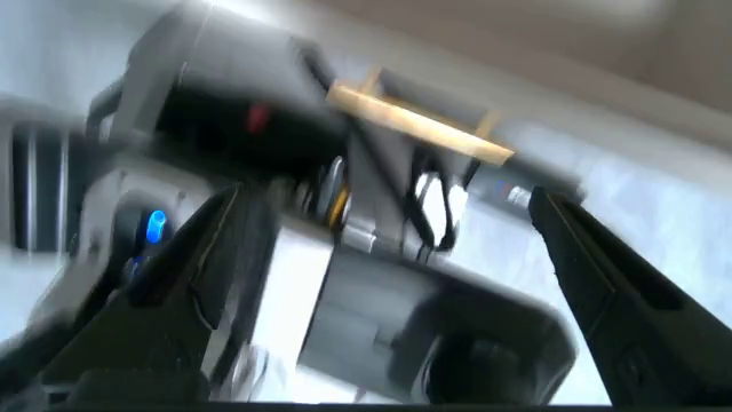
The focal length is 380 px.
Query: I want to know how far the surface at (476,262) is from the surface at (82,105).
Result: 38.1 inches
Query: I want to know how far the surface at (106,26) is from the surface at (110,61).
Result: 2.7 inches
Query: I want to know how far the surface at (53,77) is from the surface at (610,214).
Result: 47.9 inches
Query: How far back from the lens is the surface at (106,26)?
Result: 30.5 inches
Query: Which of the surface at (707,234) and the surface at (53,77) is at the front, depth-wise?
Result: the surface at (707,234)
Query: Compare the depth of the surface at (610,214) and the surface at (476,262); which is closer to the camera?
Result: the surface at (610,214)
Query: Compute the depth of the surface at (110,61) in camera coordinates.
Result: 31.3 inches
